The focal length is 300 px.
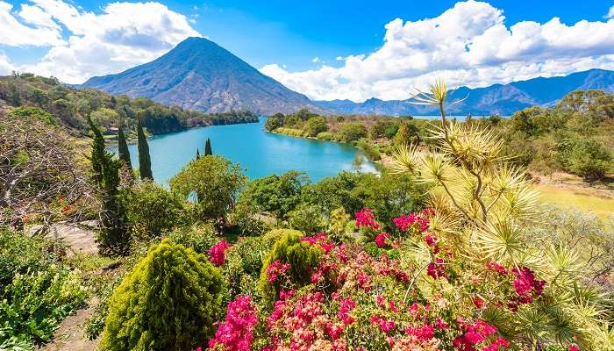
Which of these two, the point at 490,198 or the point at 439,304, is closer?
the point at 439,304

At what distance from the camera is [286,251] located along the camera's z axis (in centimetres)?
616

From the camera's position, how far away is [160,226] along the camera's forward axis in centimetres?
1384

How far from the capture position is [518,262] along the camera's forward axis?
10.6 feet

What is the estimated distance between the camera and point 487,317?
3836mm

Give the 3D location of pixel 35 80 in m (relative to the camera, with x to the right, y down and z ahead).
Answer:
(-72.76, -25.51, 79.75)

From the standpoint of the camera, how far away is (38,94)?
182 ft

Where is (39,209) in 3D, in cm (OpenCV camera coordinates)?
(-757, 96, 843)

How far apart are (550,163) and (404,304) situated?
36.3 meters

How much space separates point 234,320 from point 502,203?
3.66m

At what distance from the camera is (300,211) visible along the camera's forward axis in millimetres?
16766

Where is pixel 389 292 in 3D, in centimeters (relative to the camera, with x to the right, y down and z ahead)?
(107, 152, 387)

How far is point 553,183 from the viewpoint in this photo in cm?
2827

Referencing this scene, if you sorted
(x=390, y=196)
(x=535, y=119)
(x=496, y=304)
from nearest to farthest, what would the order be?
(x=496, y=304)
(x=390, y=196)
(x=535, y=119)

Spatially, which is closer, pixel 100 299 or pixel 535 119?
pixel 100 299

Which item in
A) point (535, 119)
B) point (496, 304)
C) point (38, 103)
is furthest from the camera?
point (38, 103)

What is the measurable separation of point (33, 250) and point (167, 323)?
517cm

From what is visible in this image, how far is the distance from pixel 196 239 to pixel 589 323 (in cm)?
820

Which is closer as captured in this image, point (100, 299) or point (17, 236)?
point (100, 299)

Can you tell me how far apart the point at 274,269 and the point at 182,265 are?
63.4 inches

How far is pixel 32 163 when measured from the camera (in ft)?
26.5

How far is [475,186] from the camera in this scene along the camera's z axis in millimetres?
3777

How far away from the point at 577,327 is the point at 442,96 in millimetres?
3128
